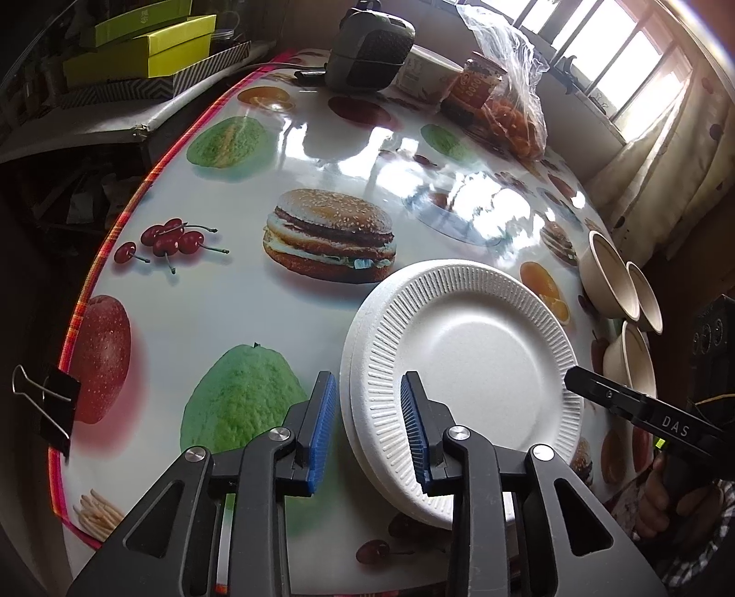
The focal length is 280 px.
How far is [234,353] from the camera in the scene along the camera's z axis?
0.460 feet

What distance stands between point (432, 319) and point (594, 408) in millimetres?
225

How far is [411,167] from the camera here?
0.263 m

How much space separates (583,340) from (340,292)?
0.271m

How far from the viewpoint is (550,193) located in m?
0.391

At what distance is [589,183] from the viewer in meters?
0.631

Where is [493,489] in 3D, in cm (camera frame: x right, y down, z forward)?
(3.1, 4.4, 5.4)

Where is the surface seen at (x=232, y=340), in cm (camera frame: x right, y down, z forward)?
(-7.3, 1.8, 14.3)

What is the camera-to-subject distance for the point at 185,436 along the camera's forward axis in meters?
0.113

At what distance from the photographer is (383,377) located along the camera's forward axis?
13.8 centimetres

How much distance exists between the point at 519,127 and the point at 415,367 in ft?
1.605

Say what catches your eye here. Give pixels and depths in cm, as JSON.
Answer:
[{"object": "food-print tablecloth", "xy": [230, 294], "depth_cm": 15.3}, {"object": "stacked plates", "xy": [464, 358], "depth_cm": 16.6}]

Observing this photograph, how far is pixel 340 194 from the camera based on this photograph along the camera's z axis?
213mm

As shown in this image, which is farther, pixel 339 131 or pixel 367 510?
pixel 339 131

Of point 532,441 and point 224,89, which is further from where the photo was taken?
point 224,89

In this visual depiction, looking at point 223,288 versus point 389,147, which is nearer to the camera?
point 223,288

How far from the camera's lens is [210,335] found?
0.139 m

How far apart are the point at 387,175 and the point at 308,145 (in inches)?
3.20
